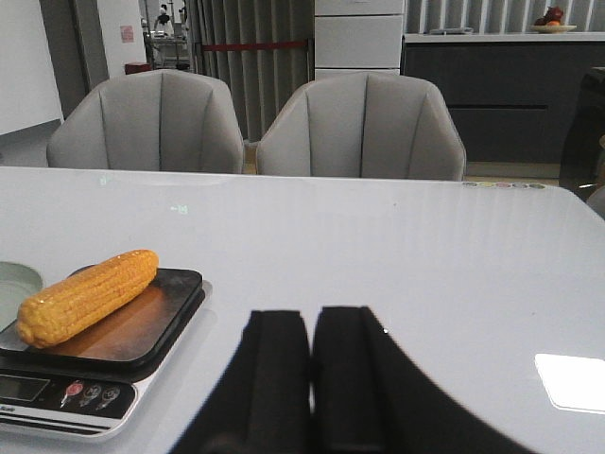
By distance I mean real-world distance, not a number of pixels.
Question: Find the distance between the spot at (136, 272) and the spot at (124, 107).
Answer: They're about 91.8 cm apart.

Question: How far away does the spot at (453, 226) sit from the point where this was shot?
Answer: 66.9 cm.

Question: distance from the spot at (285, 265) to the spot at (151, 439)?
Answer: Close to 27.2 cm.

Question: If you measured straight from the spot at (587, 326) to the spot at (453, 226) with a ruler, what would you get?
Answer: Close to 24.7 cm.

